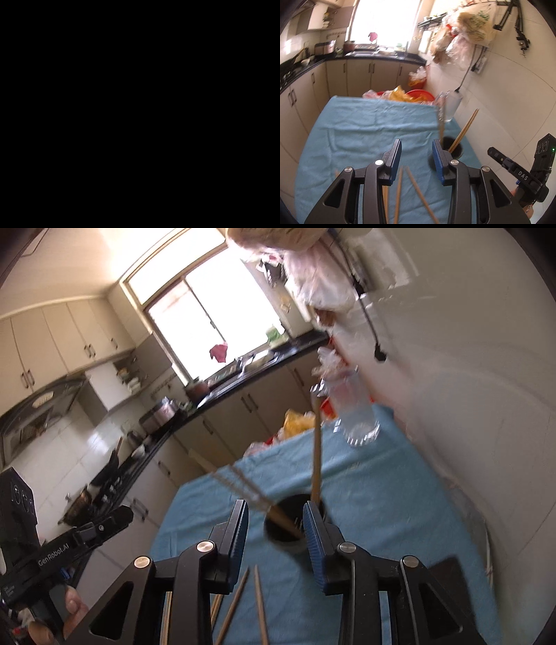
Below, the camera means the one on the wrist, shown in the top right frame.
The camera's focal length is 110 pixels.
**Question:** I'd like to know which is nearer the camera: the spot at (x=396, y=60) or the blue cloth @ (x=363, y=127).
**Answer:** The blue cloth @ (x=363, y=127)

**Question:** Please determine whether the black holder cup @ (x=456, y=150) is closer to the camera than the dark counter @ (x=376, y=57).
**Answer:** Yes

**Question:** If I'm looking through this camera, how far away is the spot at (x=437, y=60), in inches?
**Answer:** Approx. 37.7 inches

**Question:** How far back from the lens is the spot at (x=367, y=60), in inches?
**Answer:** Approx. 44.1 inches

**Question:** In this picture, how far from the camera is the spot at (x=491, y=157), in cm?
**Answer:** Approx. 15.8 centimetres

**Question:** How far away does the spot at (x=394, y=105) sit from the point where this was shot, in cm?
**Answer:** Approx. 53.2 centimetres

